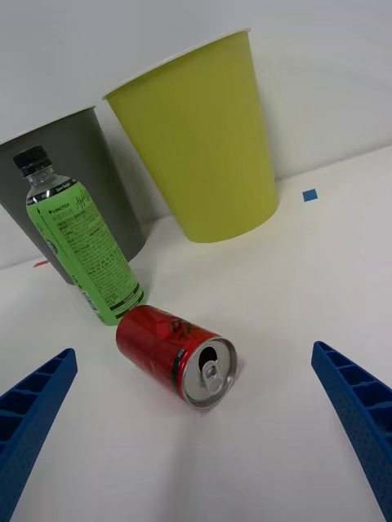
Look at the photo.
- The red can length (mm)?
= 110
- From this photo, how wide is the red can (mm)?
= 50
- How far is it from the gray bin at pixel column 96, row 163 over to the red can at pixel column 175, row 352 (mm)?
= 338
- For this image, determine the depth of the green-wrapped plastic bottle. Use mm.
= 326
